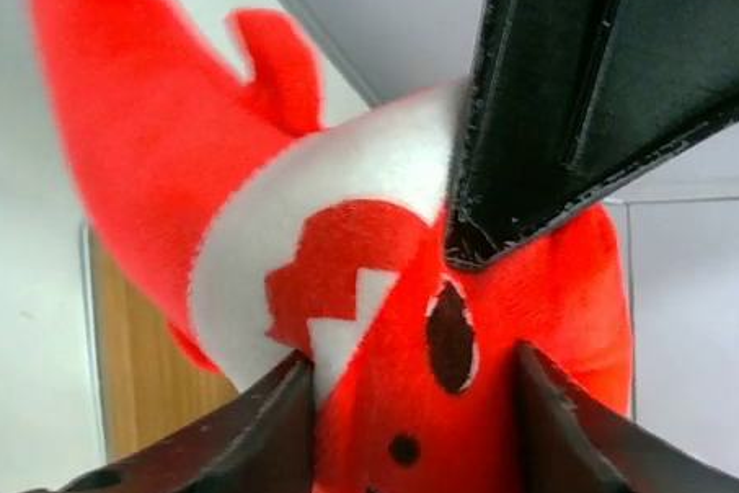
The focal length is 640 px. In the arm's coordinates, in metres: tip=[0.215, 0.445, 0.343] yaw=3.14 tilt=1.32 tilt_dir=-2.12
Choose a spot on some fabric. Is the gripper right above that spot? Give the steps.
Fabric: at (279, 235)
Spot straight below the gripper: (417, 361)
Gap right in the picture ≈ -0.026 m
Gap up in the picture ≈ 0.027 m
Picture right, in the arm's axes = (cos(yaw), sin(yaw)) = (cos(3.14), sin(3.14)) = (-1.000, 0.002)
Picture up, in the arm's axes = (-sin(yaw), cos(yaw)) = (-0.002, -1.000)
Move = gap right × picture right + gap up × picture up = -0.026 × (-1.000, 0.002) + 0.027 × (-0.002, -1.000) = (0.026, -0.027) m
New position = tip + move = (0.215, 0.445) + (0.026, -0.027) = (0.241, 0.418) m
Distance to move = √(0.026² + (-0.027)²) = 0.037 m
Lined up (within 0.02 m)? 0.037 ≥ 0.02, so no
